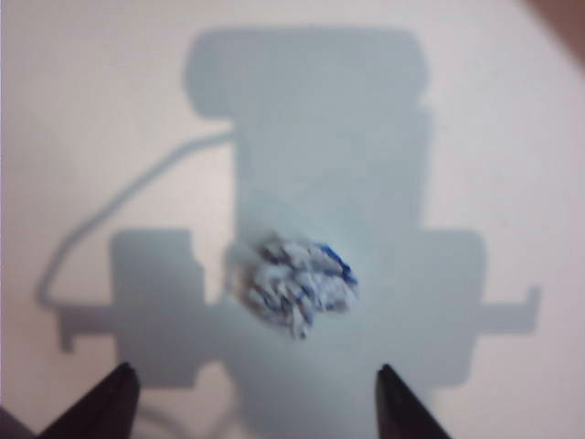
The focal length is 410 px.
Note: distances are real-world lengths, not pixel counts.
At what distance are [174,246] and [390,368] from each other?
0.103 meters

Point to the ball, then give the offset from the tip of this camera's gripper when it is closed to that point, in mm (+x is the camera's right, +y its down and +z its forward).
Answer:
(298, 283), offset (9, -14, 54)

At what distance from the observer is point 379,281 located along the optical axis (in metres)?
0.169

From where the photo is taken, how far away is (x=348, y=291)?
16.3 centimetres

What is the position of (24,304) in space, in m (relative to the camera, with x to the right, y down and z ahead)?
(-0.111, 0.035, 0.169)

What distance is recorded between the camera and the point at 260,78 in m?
0.155

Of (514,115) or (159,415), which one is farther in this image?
(159,415)

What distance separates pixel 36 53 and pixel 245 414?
0.539ft

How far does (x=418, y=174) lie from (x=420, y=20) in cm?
5.6

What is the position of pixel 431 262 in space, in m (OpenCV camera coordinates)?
(0.054, 0.018, 0.168)

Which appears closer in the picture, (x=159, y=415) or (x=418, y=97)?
(x=418, y=97)

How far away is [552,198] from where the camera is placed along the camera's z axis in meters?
0.164

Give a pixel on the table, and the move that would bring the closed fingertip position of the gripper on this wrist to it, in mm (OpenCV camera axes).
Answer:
[91, 111], offset (-68, -77, 60)

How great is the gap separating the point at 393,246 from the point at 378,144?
41 mm

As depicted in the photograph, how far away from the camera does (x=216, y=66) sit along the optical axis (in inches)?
6.05

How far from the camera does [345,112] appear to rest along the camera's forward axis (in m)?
0.157

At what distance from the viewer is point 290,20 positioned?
0.496 ft

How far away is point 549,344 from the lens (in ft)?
0.575
